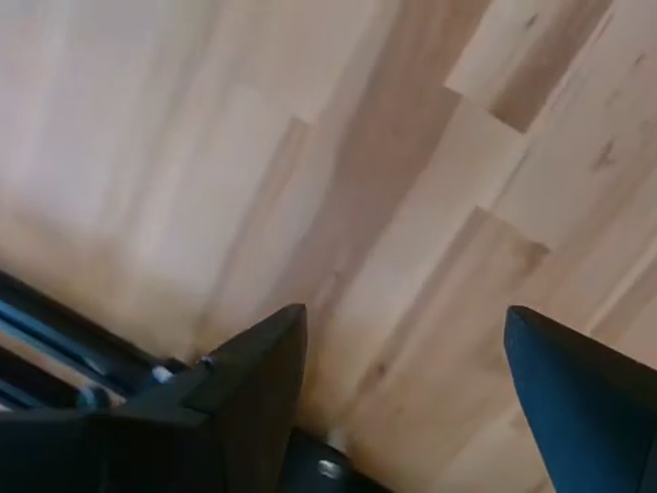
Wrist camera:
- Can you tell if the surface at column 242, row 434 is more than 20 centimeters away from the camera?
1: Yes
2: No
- 2
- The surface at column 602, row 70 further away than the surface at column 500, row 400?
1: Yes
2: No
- 2
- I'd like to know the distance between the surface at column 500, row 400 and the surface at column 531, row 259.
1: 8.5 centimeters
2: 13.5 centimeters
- 1
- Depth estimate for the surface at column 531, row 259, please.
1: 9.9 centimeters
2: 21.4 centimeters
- 2
